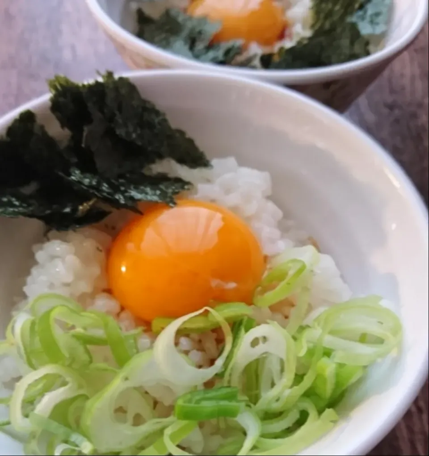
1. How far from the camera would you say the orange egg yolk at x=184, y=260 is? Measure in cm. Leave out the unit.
23.1
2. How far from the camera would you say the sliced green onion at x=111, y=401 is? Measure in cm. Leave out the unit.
20.2
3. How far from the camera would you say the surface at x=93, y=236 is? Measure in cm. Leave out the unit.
24.7
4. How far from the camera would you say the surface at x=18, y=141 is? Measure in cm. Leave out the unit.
23.4
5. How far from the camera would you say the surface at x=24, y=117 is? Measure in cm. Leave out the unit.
23.5
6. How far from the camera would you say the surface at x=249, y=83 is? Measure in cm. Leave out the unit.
24.9
